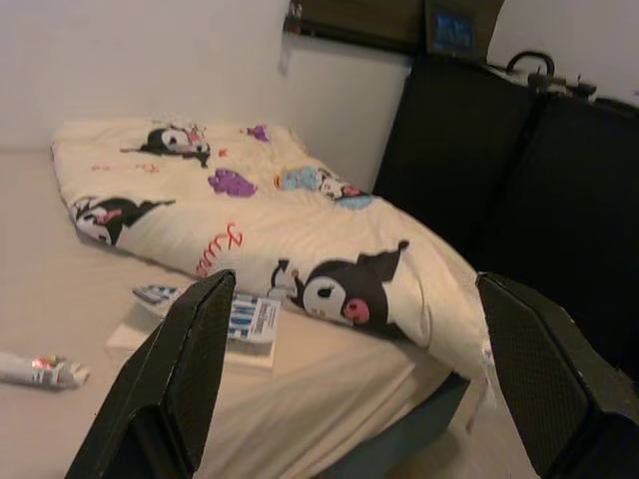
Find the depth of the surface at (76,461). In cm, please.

~6.2 cm.

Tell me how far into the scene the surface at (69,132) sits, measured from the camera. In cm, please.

~93.2 cm.

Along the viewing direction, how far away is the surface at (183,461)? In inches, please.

~2.9 in.

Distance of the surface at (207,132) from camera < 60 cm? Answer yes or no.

No.

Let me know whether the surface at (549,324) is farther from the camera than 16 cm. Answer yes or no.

No.

